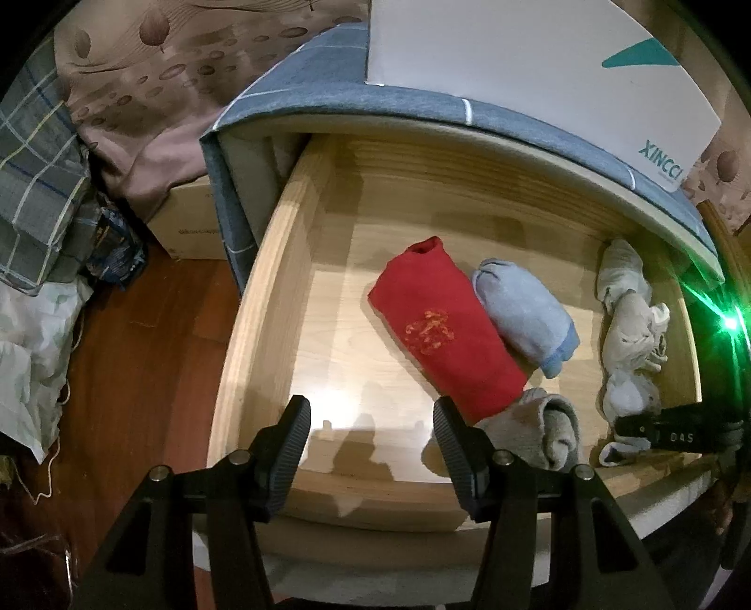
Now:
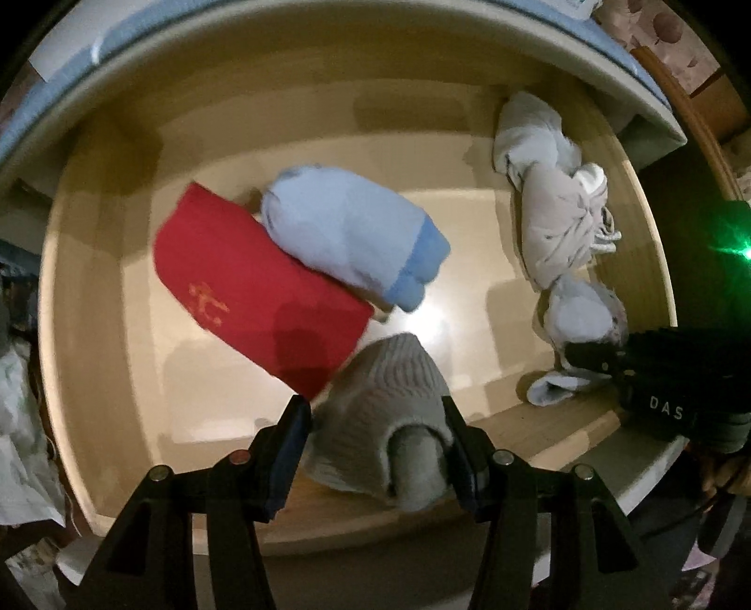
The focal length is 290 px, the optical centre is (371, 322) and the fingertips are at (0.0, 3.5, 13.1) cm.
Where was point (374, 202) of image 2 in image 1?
[550, 301]
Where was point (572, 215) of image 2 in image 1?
[642, 331]
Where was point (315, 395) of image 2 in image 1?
[485, 416]
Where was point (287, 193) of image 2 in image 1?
[504, 276]
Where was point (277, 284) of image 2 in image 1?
[487, 334]
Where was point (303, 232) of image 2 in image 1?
[510, 306]
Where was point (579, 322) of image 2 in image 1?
[626, 398]
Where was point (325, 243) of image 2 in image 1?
[521, 317]
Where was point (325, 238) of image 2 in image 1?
[523, 314]
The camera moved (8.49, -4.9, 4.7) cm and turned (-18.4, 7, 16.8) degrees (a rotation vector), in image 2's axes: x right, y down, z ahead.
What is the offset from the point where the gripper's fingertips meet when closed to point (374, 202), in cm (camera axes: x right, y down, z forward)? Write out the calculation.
In image 1: (550, 301)
Lens distortion: too large to triangulate
Estimated depth ~ 12.2 cm
Right of the camera ~ 0.1 cm
Down from the camera ~ -5.4 cm
From the fingertips = (right, down, depth) - fingertips = (0.1, -5.4, 12.2) - (0.0, 3.5, 13.1) = (0.1, -8.9, -0.9) cm
Between the fingers? no
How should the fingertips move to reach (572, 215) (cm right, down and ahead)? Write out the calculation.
In image 1: (642, 331)
Lens distortion: too large to triangulate
Estimated depth ~ 14.6 cm
Right of the camera ~ 13.2 cm
Down from the camera ~ -7.0 cm
From the fingertips = (right, down, depth) - fingertips = (13.2, -7.0, 14.6) - (0.0, 3.5, 13.1) = (13.2, -10.5, 1.5) cm
Between the fingers? no
